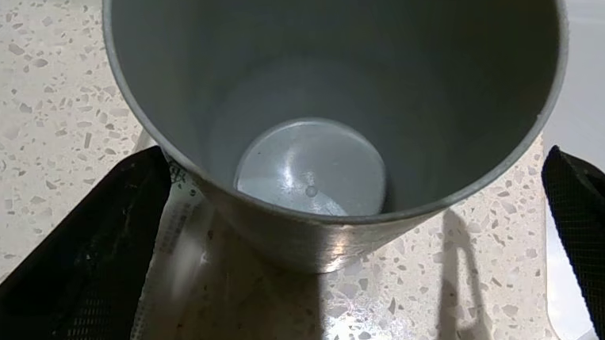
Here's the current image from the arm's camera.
<question>what depth is the surface at <269, 277> at
(Unit: inches) Round it. Tell me briefly.</question>
<answer>Depth: 7 inches.</answer>
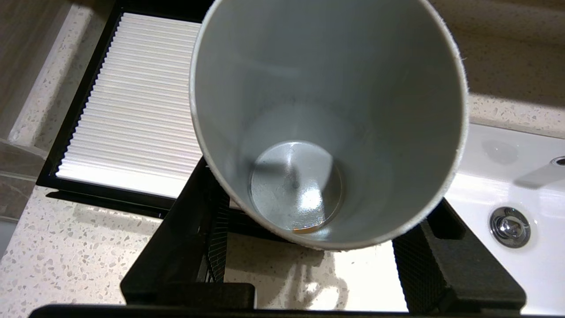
<question>what depth is the surface at <304, 194> at
(Unit: inches) Round it. Tell me briefly.</question>
<answer>Depth: 7 inches.</answer>
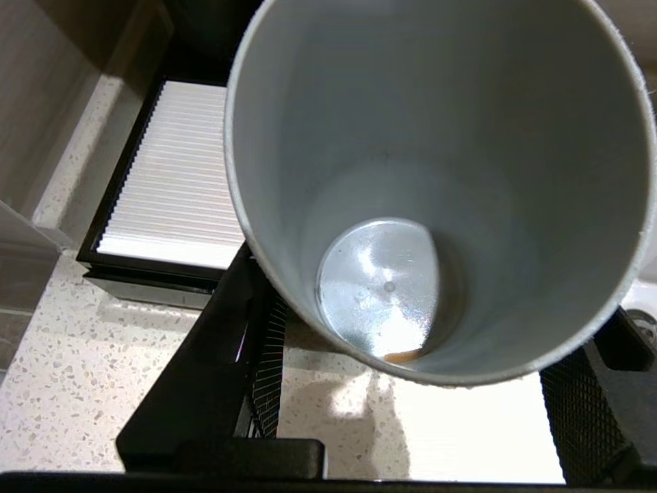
<question>what depth is the surface at <543, 179> at
(Unit: inches) Round it. Tell me briefly.</question>
<answer>Depth: 4 inches.</answer>
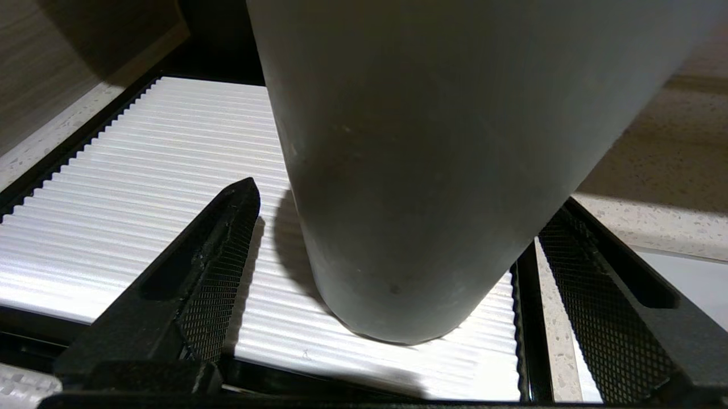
<question>what depth is the surface at <23, 51> at
(Unit: inches) Round it. Tell me briefly.</question>
<answer>Depth: 8 inches.</answer>
